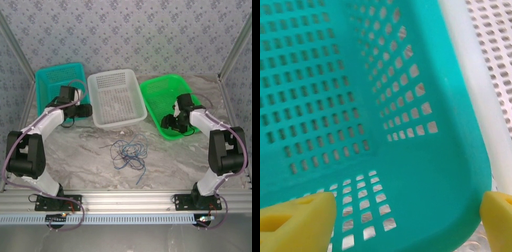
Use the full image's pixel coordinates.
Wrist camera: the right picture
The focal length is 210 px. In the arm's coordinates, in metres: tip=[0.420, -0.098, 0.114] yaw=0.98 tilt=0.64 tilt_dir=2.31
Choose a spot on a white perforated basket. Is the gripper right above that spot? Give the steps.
White perforated basket: at (482, 105)
Spot straight below the gripper: (396, 189)
Offset right in the picture ≈ 0.090 m
Offset up in the picture ≈ 0.075 m
Picture right, in the arm's axes = (cos(yaw), sin(yaw)) = (cos(0.98), sin(0.98)) = (0.557, 0.830)
Picture up, in the arm's axes = (-sin(yaw), cos(yaw)) = (-0.830, 0.557)
Move = offset right × picture right + offset up × picture up = 0.090 × (0.557, 0.830) + 0.075 × (-0.830, 0.557) = (-0.012, 0.116) m
New position = tip + move = (0.420, -0.098) + (-0.012, 0.116) = (0.408, 0.018) m
Length of the move = √((-0.012)² + 0.116²) = 0.117 m
Lined up (within 0.02 m)? 0.117 ≥ 0.02, so no
